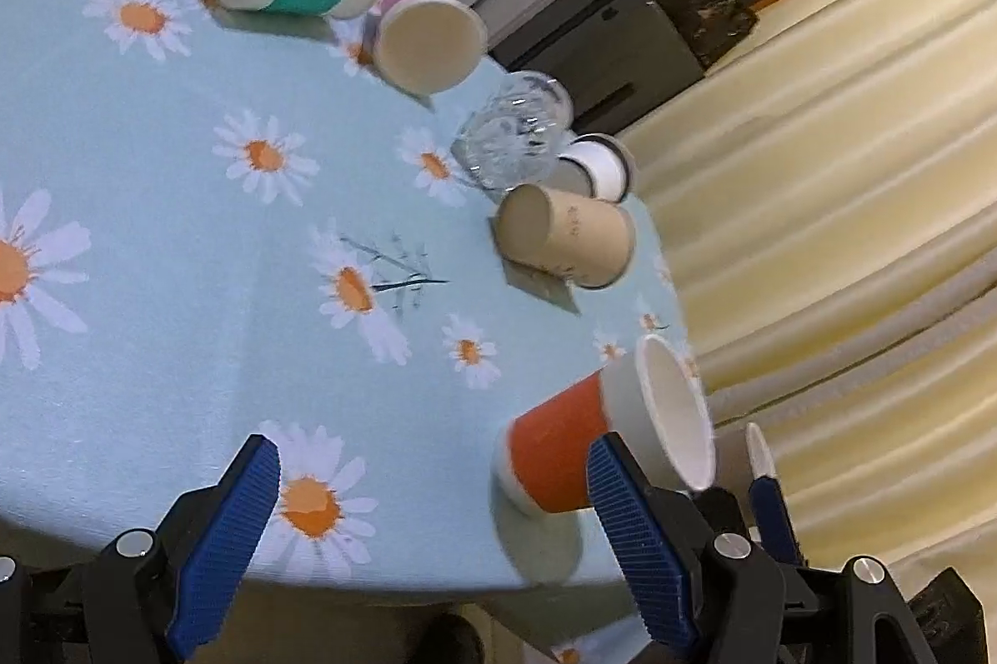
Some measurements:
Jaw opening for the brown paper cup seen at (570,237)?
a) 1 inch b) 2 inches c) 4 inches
b)
